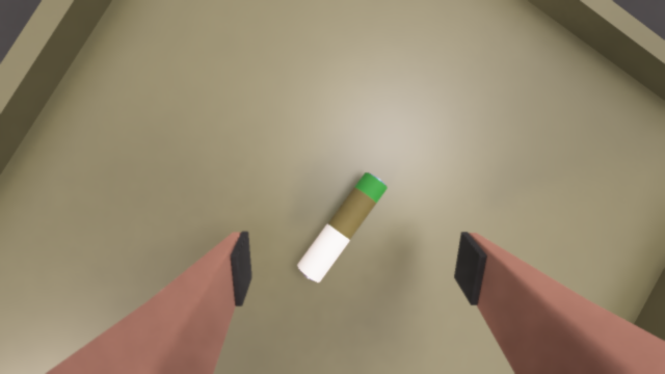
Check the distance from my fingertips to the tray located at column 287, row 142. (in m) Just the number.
0.050
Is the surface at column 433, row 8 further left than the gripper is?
no
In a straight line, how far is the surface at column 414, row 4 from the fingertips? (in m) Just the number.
0.101
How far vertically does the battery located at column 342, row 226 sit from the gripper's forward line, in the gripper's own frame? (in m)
0.002 up
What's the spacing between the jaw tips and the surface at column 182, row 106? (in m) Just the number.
0.083
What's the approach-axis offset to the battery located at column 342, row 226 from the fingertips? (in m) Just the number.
0.015
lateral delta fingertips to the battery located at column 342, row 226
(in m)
0.003 to the left
